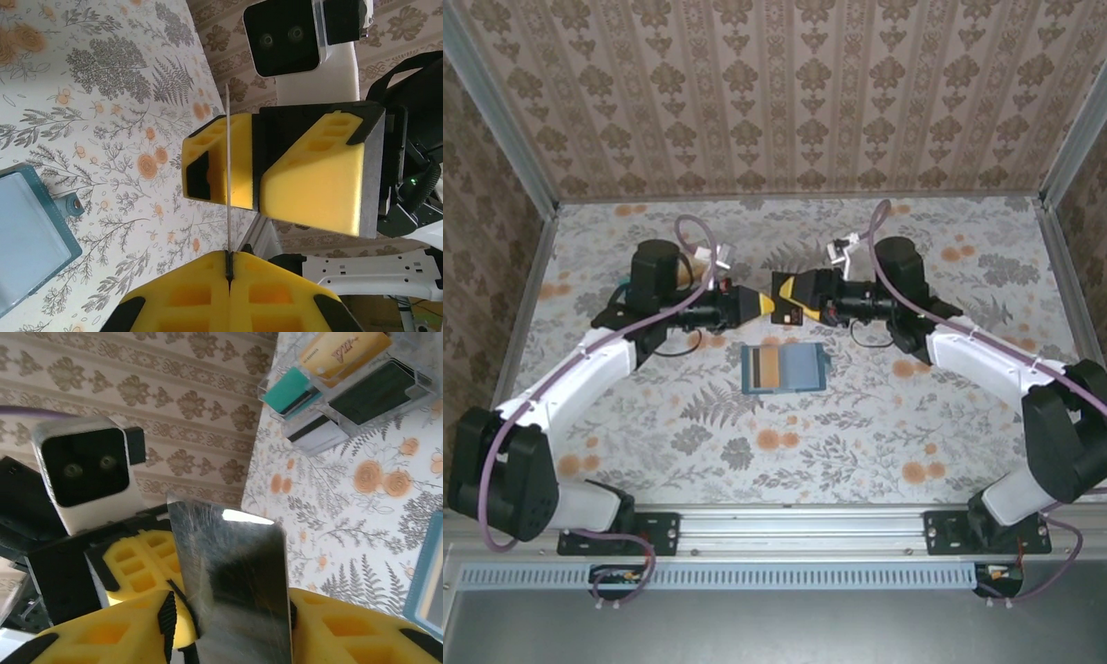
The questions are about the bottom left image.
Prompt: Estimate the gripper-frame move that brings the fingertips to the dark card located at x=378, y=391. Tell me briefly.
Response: Move 6.4 inches right, 2.1 inches up and 9.0 inches forward.

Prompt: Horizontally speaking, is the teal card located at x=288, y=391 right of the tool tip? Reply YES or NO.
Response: YES

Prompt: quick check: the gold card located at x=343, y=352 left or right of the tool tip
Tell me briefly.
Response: My answer: right.

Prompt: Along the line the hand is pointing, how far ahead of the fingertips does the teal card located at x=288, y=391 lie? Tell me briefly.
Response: 13.1 inches or so.

